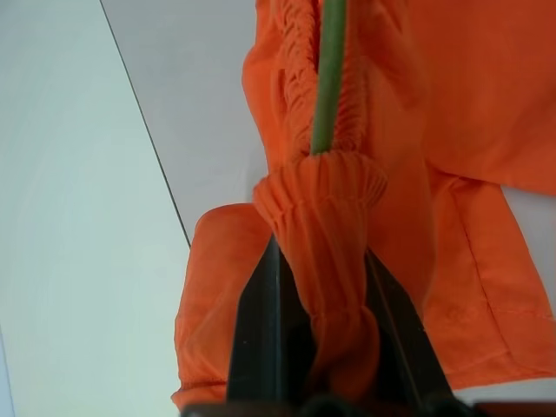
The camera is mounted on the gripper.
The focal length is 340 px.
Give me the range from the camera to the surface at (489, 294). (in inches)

Somewhere near 7.0 inches.

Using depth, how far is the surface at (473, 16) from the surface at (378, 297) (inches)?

It comes to 7.6 inches.

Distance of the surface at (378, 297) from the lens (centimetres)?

That's 6.4 centimetres.

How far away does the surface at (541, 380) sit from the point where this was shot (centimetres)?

16.7 centimetres from the camera.

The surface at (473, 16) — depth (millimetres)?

About 187 millimetres.

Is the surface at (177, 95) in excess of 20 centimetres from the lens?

yes

